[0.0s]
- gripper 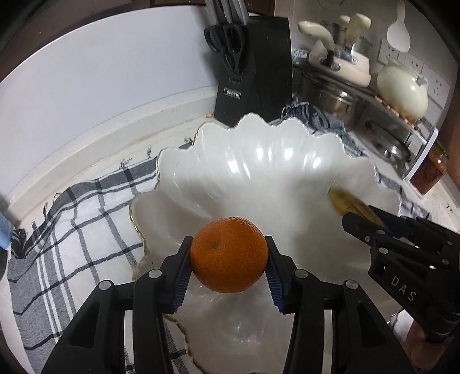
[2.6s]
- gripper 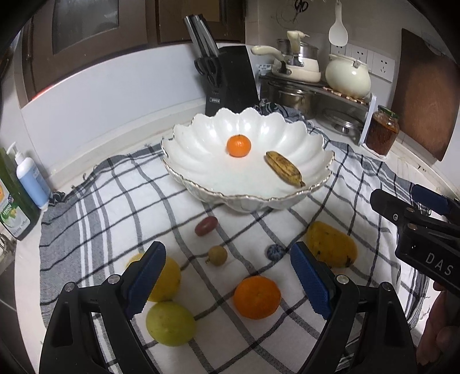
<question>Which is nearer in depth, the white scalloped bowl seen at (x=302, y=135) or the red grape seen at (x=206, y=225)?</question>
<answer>red grape</answer>
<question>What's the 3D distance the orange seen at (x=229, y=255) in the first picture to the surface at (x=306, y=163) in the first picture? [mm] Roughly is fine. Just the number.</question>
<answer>193</answer>
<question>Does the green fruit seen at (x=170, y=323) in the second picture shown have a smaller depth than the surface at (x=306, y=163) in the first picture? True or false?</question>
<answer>true</answer>
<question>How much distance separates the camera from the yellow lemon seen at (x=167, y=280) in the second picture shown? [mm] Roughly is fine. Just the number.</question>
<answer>145</answer>
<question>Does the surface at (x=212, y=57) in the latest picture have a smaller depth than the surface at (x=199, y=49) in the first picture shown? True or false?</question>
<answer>false</answer>
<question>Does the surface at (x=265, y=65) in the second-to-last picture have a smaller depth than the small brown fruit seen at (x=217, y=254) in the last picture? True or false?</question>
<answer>false</answer>
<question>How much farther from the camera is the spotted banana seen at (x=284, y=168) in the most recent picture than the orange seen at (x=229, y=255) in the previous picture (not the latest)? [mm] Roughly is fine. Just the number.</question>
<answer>190</answer>
